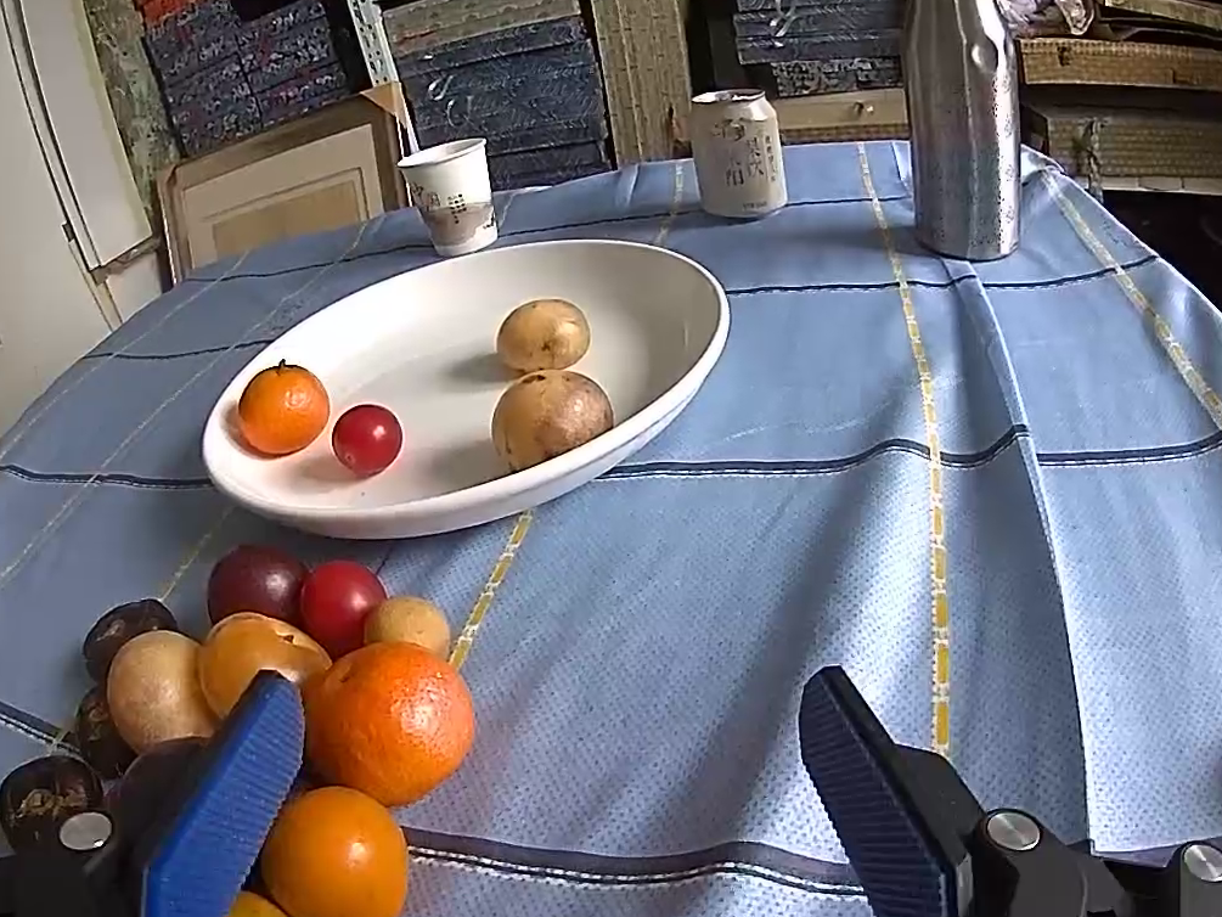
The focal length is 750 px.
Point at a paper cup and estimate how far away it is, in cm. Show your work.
Position in the image: (444, 180)
Endpoints: (417, 209), (489, 188)
Size in the image = √((489 - 417)² + (209 - 188)²) = 75 px
Actual size ≈ 5.9 cm
Depth = focal length · actual size / size in the image = 750 · 5.9 / 75 = 59.0 cm
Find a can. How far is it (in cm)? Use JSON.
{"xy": [735, 125], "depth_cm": 46.5}
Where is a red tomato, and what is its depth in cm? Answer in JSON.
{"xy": [343, 592], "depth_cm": 24.0}
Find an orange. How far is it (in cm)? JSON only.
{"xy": [337, 850], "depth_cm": 15.4}
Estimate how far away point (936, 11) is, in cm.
32.4
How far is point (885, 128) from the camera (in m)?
1.163
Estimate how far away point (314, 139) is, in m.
1.361
